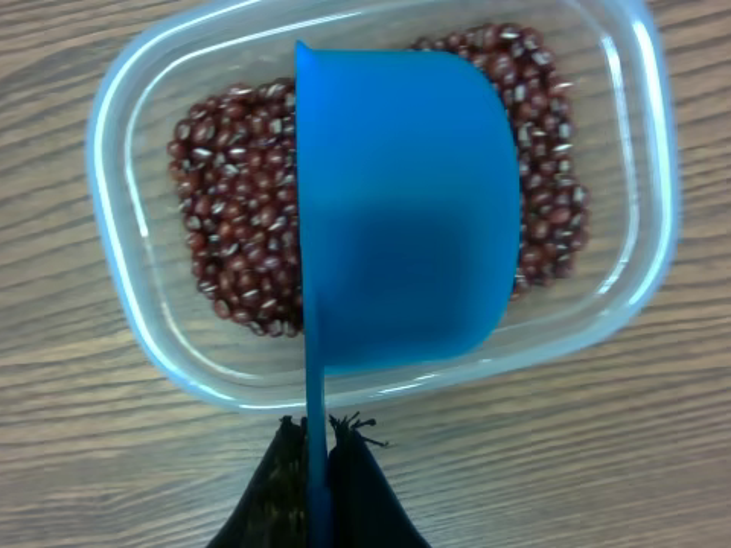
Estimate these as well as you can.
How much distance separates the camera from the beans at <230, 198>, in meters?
Maybe 0.164m.

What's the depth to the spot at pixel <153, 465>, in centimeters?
21.9cm from the camera.

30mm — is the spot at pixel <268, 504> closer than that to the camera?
no

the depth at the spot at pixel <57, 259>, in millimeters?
Around 202mm.

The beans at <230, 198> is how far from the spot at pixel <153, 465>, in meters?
roughly 0.135m

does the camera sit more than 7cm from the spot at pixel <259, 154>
yes

